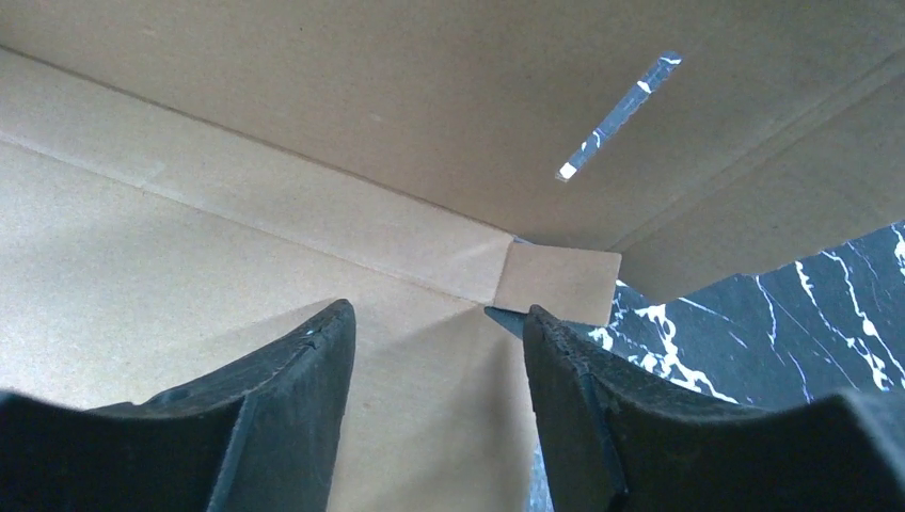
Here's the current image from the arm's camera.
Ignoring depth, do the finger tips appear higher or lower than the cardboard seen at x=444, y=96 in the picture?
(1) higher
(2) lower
2
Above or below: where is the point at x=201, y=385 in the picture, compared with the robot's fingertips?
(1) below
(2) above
1
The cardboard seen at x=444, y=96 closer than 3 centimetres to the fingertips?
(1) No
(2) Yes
1
